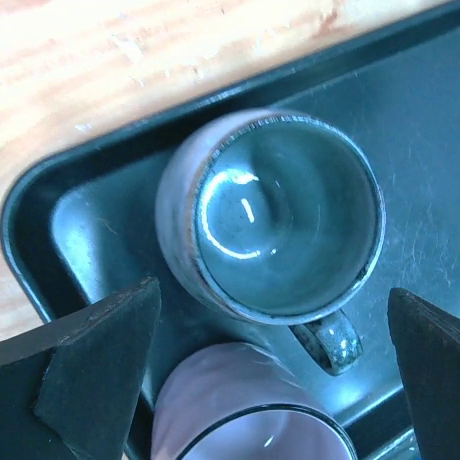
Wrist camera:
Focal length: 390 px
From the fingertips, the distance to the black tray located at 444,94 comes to 20.0 centimeters.
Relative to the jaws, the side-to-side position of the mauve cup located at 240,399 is 1.2 centimeters to the left.
